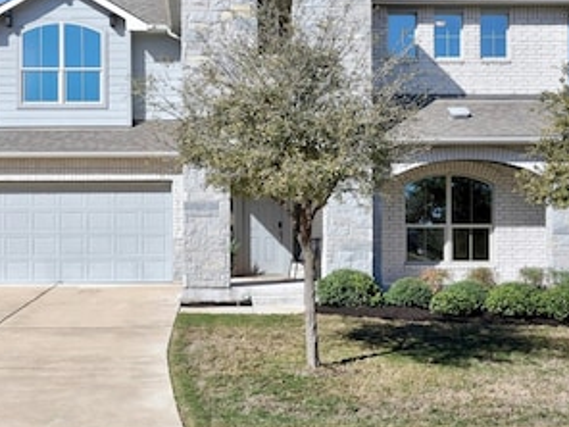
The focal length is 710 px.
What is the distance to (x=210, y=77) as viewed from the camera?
344 inches

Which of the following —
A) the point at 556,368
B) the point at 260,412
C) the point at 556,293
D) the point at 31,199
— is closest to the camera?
the point at 260,412

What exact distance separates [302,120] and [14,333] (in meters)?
5.96

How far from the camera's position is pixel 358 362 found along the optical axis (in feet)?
31.8

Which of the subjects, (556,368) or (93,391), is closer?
(93,391)

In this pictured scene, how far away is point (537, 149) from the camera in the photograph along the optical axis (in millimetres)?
11925

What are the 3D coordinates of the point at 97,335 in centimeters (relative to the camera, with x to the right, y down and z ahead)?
(-294, 191, 1096)

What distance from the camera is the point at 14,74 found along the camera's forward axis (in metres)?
16.9

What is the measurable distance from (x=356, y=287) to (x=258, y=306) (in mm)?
2034

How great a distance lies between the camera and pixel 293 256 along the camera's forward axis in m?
17.4

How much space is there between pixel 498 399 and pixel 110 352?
516 cm

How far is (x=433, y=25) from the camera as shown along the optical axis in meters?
17.5

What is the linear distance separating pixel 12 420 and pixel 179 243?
9782 millimetres

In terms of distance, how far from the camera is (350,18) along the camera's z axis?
1454 centimetres

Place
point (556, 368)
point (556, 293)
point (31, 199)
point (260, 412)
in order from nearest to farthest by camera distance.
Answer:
point (260, 412) < point (556, 368) < point (556, 293) < point (31, 199)

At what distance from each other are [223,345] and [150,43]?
967cm

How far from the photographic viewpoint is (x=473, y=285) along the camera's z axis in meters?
13.8

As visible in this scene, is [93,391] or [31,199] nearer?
[93,391]

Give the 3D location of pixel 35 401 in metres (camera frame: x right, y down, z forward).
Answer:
(-2.74, 2.06, 7.66)

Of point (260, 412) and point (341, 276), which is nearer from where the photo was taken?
point (260, 412)

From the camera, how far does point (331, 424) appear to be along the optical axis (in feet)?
23.2

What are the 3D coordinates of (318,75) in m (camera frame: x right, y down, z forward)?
(0.39, -1.66, 8.59)

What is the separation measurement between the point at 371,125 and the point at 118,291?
890cm
